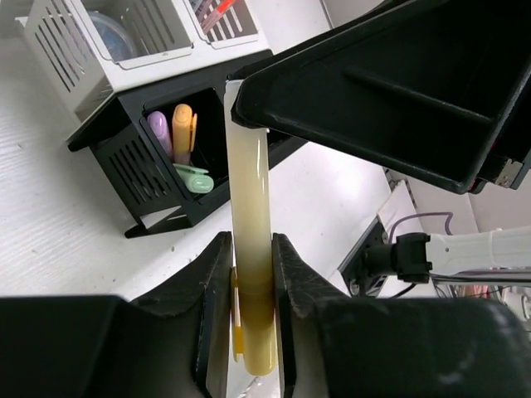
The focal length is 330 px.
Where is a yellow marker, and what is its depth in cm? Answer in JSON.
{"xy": [246, 144], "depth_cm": 11.3}
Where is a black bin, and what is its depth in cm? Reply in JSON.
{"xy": [128, 151], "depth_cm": 26.7}
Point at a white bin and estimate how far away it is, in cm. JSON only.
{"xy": [65, 41], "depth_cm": 24.2}
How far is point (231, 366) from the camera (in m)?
0.404
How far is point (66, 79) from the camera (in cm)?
26.9
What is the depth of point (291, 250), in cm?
11.6
